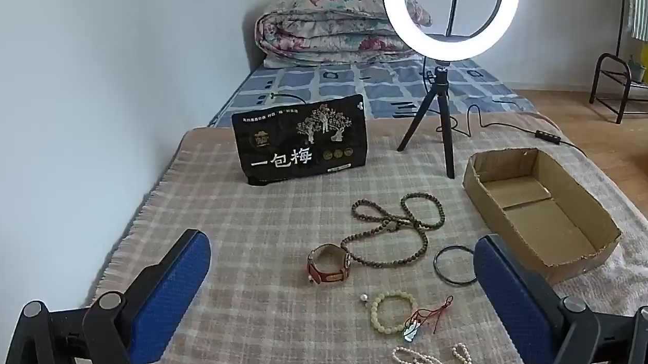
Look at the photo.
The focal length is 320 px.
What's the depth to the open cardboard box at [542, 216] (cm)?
It's about 44cm away.

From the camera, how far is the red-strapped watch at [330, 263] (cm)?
Looks like 41cm.

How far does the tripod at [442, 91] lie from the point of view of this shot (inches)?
I'd estimate 22in.

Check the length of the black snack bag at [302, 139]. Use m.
I'd say 0.24m.

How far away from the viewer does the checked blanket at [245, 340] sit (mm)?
311mm, roughly.

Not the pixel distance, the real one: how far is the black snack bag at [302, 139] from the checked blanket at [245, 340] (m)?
Straight line: 0.36m.

